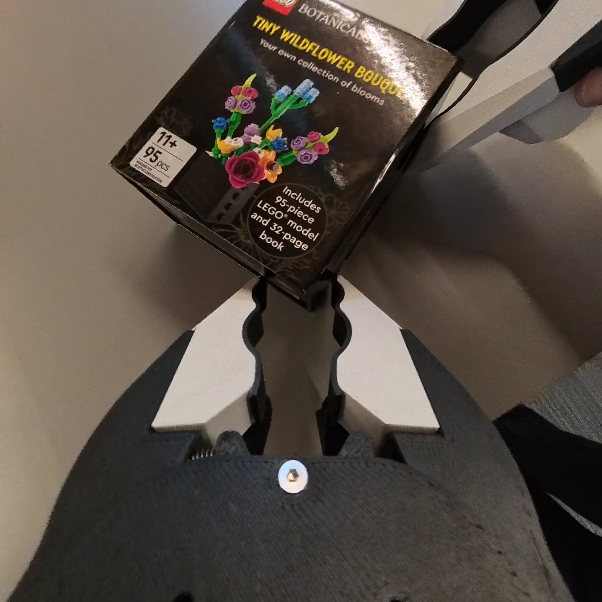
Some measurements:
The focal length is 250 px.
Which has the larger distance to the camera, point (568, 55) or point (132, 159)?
Point (132, 159)
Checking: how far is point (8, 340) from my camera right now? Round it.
Approx. 0.17 m
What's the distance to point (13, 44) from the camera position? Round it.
Approx. 0.21 m
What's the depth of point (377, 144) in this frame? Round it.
Approx. 0.11 m
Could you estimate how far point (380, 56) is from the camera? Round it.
Approx. 0.12 m
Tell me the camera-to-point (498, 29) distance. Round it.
Approx. 0.13 m
